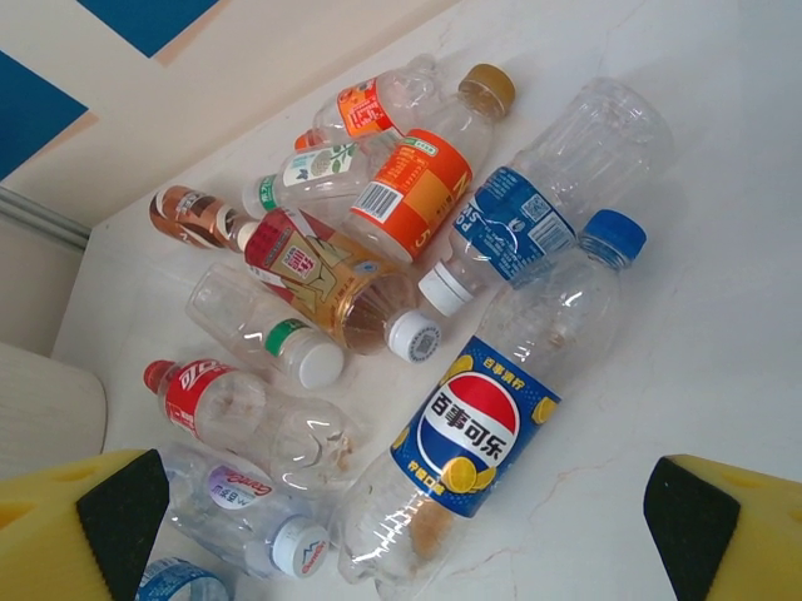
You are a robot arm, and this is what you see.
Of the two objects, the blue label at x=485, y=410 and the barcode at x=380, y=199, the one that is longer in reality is the blue label.
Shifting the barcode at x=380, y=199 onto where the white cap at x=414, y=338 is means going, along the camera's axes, 22 mm right, 91 mm down and 34 mm back.
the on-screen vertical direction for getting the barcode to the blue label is down
